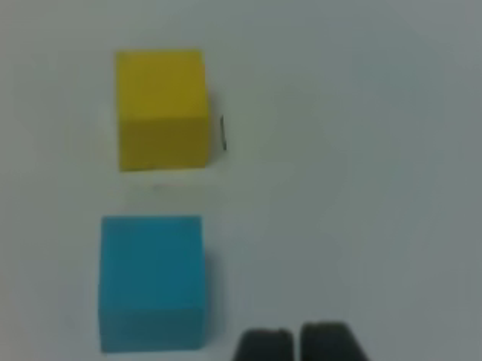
Prompt: As the frame is displayed, does the blue block at (153, 263) sit down or up from the yellow cube at (164, 106)?
Response: Down

Prompt: So the gripper opens to 8cm. Is the blue block at (153, 263) too wide for it? (Y/N)
Response: N

Prompt: Is the yellow cube at (164, 106) less wide than 7.2cm? (Y/N)
Response: Y

